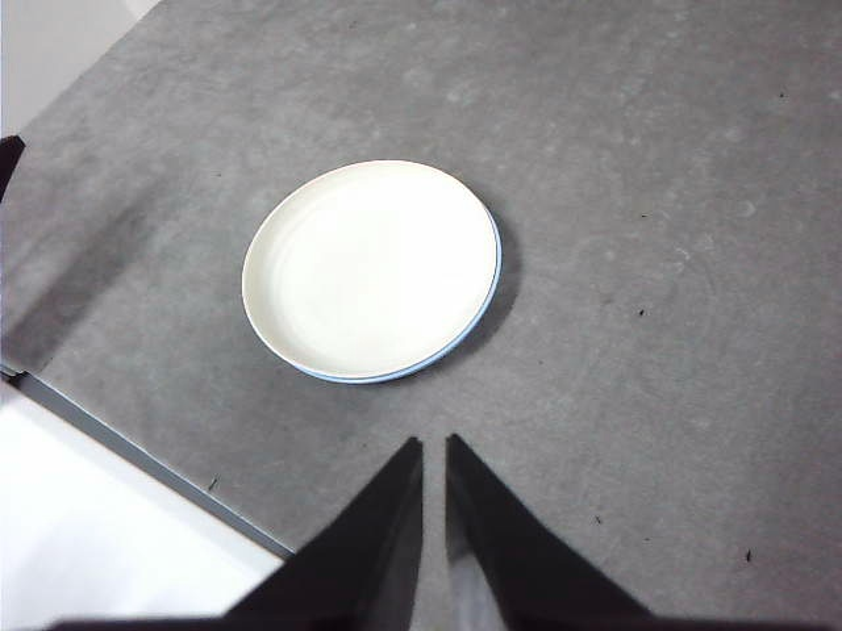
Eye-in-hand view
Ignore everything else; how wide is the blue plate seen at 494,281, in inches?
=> 8.0in
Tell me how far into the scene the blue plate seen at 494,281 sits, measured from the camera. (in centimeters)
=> 42.9cm
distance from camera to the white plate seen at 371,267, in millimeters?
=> 487mm
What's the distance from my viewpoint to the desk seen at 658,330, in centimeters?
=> 41.1cm
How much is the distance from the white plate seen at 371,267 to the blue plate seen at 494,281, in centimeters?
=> 11.2cm
